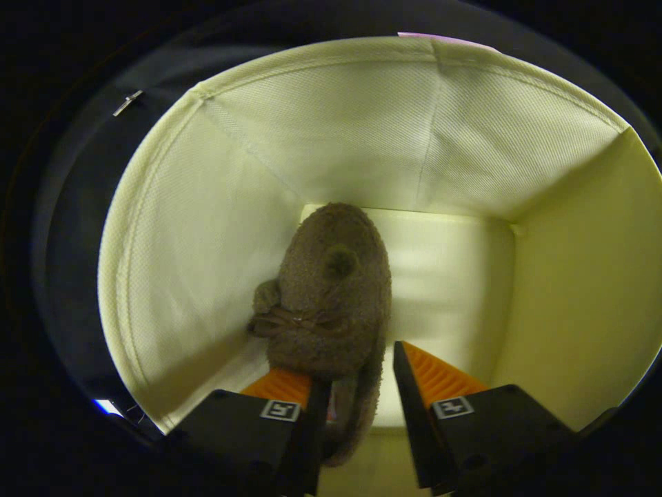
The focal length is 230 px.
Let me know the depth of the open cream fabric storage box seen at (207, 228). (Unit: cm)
about 10.9 cm

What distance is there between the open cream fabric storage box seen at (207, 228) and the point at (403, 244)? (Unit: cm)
about 14.7 cm

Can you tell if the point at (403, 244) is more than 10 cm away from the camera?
yes

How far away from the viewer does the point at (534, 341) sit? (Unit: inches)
about 3.9 in

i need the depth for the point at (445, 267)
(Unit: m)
about 0.168 m

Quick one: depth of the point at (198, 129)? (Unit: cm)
about 8.2 cm

